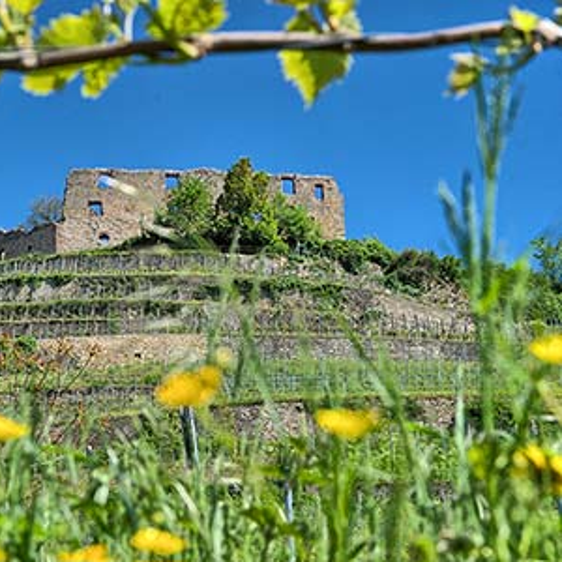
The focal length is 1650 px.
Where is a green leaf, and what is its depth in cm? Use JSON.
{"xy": [73, 38], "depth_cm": 108.0}
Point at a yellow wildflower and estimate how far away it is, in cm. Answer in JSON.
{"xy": [347, 422], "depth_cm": 109.3}
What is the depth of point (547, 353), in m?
1.088
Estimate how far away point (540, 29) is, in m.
1.080
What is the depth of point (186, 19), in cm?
107.7
